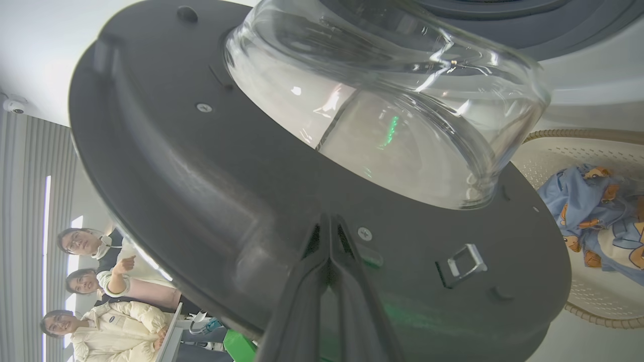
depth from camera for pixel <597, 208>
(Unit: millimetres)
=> About 326 mm.
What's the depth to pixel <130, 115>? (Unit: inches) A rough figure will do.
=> Maybe 5 in.
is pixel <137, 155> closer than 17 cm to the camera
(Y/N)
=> Y
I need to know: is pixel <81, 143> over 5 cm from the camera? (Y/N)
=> Y
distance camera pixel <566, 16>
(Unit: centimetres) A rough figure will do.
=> Approximately 22 cm.
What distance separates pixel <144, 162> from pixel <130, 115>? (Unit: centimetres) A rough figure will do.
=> Somewhere around 3 cm.
